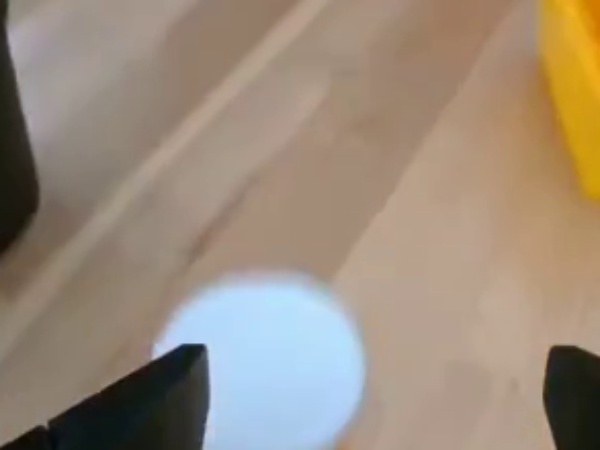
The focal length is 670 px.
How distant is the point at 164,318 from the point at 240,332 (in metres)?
0.09

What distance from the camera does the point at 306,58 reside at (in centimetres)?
29.4

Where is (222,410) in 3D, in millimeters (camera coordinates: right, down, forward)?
(-15, 35, 122)

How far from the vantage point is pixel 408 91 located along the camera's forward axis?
0.915ft

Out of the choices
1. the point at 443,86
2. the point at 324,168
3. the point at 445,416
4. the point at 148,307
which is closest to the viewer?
the point at 445,416

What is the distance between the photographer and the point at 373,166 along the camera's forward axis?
25.2 centimetres

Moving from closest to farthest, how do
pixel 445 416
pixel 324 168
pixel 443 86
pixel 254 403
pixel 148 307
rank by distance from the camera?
pixel 254 403
pixel 445 416
pixel 148 307
pixel 324 168
pixel 443 86

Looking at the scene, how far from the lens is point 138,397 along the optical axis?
0.09 m

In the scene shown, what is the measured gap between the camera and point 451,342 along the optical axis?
0.668ft

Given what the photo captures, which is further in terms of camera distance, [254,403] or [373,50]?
[373,50]

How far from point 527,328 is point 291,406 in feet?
0.36

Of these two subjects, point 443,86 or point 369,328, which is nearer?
point 369,328

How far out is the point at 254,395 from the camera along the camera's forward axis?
125mm

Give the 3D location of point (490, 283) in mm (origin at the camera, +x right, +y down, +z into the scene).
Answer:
(62, 19, 217)

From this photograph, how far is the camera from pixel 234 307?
13.6 cm

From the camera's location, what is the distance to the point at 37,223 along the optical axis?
9.43 inches

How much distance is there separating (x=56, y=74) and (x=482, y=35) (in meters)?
0.19

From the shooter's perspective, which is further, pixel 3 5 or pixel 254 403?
pixel 3 5

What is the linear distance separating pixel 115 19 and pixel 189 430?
0.875 ft

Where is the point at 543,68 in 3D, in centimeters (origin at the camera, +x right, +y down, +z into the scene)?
(10.3, -6.6, 28.5)

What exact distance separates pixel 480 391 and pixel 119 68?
0.20m

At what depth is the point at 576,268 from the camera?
0.22 m
